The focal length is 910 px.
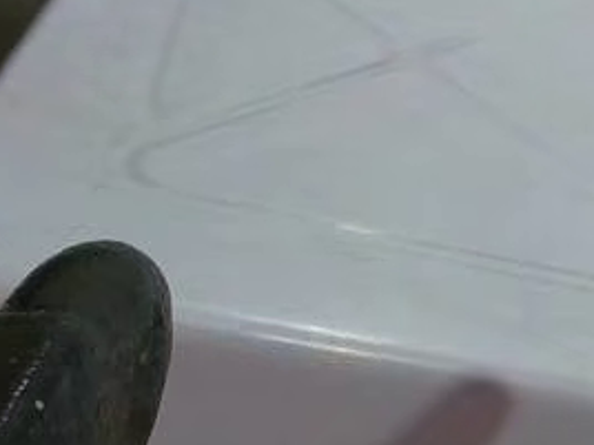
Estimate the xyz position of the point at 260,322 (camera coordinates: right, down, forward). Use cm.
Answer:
(-0.6, 1.7, 15.2)

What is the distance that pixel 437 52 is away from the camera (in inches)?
10.70

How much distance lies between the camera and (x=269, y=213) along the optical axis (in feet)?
0.589

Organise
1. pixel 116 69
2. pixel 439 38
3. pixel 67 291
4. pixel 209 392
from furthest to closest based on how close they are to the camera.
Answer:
pixel 439 38
pixel 116 69
pixel 209 392
pixel 67 291

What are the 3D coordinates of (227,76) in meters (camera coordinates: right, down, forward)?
(-0.017, -0.037, 0.226)

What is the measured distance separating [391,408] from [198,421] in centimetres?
3.3

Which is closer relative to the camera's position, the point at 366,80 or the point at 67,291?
the point at 67,291

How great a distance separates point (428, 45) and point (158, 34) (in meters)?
0.086

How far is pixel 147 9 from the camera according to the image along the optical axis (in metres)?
0.247

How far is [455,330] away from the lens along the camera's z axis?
161 mm

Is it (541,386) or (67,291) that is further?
(541,386)

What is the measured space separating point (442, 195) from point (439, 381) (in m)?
0.059

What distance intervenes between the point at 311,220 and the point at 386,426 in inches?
1.82

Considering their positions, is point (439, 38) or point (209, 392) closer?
point (209, 392)

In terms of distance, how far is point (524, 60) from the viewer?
0.284 meters

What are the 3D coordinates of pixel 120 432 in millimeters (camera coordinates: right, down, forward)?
(-17, 20, 87)

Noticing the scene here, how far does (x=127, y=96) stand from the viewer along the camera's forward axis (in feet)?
0.677

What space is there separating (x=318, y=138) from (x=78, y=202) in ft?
0.209

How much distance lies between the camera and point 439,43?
279 millimetres

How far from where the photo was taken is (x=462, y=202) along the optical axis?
0.201 m

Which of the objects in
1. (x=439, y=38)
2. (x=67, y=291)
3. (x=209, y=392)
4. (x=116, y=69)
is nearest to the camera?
(x=67, y=291)

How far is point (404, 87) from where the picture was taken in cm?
24.5

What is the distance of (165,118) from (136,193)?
0.106 feet
